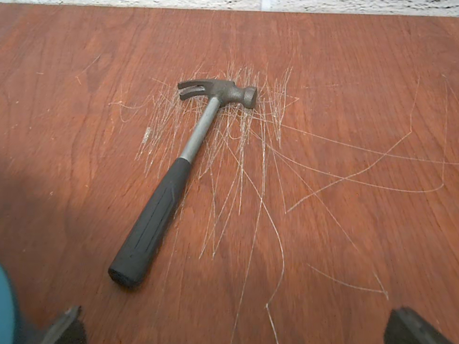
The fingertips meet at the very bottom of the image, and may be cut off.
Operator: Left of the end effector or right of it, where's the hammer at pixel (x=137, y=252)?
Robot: left
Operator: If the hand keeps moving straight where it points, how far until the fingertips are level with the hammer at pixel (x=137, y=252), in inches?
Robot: 2.6
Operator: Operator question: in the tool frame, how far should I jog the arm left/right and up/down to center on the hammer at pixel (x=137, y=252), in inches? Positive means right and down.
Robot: (-2.2, 1.3)
